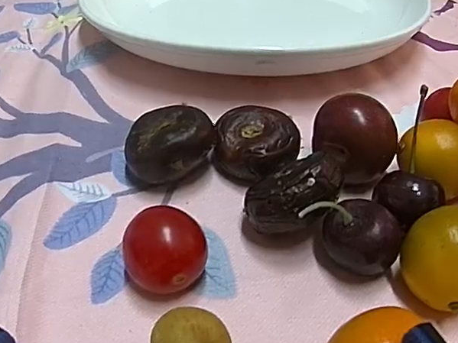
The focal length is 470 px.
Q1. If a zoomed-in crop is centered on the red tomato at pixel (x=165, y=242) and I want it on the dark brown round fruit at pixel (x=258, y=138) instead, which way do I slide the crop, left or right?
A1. Right.

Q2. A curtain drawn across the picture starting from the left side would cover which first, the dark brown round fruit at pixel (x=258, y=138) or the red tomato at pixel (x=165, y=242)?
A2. The red tomato.

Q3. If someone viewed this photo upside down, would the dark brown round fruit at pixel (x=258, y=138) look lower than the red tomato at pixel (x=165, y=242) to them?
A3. Yes.

